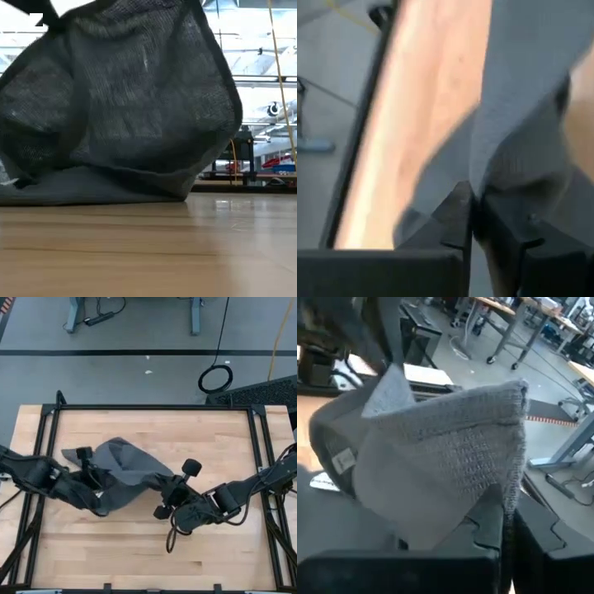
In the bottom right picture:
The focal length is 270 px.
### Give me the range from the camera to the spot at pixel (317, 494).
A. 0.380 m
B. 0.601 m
A.

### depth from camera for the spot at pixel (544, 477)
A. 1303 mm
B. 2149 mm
B.

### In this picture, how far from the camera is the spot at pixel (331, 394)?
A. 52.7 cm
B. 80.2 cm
A.

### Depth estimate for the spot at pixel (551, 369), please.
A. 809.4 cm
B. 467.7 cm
B.

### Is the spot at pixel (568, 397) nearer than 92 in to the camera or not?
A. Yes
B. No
B.

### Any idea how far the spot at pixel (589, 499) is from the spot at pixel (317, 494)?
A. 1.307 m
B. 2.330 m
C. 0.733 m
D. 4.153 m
B.

